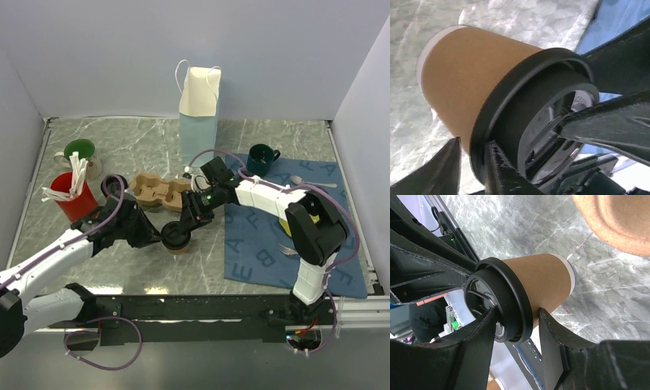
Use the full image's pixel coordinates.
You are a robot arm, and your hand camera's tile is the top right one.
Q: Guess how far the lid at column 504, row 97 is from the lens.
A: 13.4 cm
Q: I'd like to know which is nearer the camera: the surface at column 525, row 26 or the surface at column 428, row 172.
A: the surface at column 428, row 172
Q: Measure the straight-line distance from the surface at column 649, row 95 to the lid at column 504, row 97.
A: 7.1 cm
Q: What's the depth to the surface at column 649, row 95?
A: 15.3 cm
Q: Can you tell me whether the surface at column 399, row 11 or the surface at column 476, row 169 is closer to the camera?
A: the surface at column 476, row 169
